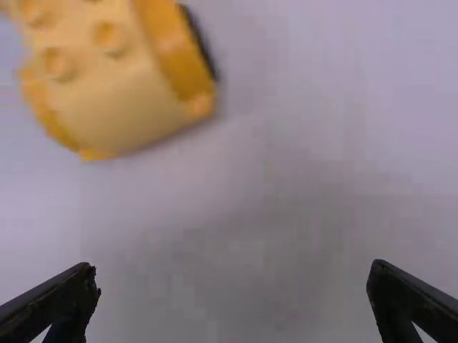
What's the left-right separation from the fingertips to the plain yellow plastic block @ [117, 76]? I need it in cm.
left 3.1
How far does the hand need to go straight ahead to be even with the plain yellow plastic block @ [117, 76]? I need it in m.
0.009
